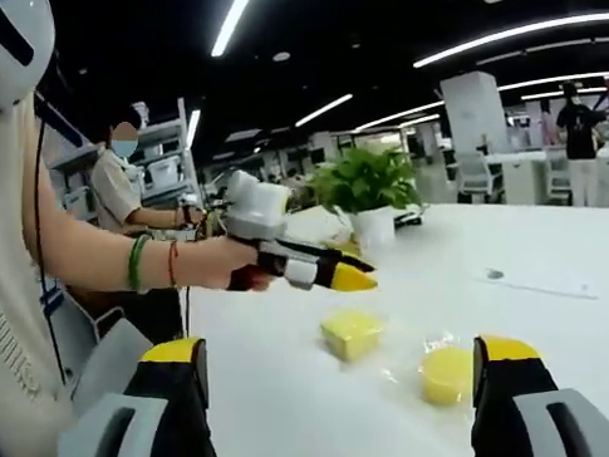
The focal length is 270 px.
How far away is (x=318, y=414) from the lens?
283 millimetres

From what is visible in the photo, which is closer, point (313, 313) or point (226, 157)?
point (313, 313)

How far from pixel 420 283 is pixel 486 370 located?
51.7 centimetres

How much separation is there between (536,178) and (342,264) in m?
3.154

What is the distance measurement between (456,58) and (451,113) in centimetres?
120.1

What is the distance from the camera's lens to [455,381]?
8.87 inches

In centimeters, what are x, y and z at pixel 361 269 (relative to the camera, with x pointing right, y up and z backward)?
(6.7, -4.9, -31.2)

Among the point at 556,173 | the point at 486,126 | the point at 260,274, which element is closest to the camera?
the point at 260,274

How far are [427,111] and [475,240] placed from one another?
5.089 m

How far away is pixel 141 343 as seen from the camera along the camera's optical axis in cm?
36.3

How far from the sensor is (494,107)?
3889 millimetres

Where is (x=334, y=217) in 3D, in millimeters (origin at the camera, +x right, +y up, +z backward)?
(171, 61, -1505)

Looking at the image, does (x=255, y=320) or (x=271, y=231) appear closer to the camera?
(x=271, y=231)

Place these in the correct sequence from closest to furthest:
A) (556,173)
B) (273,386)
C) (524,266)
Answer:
(273,386)
(524,266)
(556,173)

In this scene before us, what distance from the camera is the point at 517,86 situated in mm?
3673

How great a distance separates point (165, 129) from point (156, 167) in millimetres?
371

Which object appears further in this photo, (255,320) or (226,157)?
(226,157)

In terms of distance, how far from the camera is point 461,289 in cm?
45.6

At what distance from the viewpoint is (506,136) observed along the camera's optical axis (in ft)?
12.874

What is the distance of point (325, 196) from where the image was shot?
87.9 centimetres

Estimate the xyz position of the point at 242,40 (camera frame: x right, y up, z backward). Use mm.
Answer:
(-798, 2170, -2482)

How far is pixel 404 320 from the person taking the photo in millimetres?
430

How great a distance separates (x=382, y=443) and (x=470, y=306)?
0.982 ft
